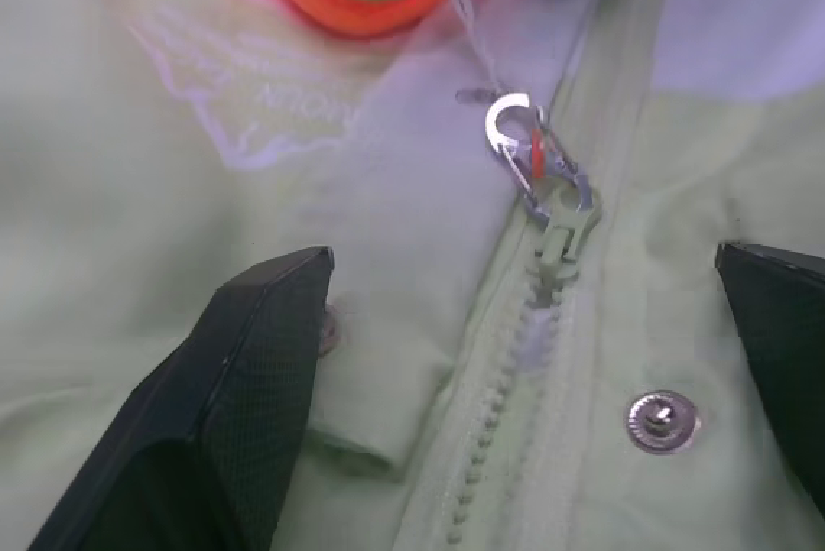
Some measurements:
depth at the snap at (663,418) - 9 cm
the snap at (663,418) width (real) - 1 cm
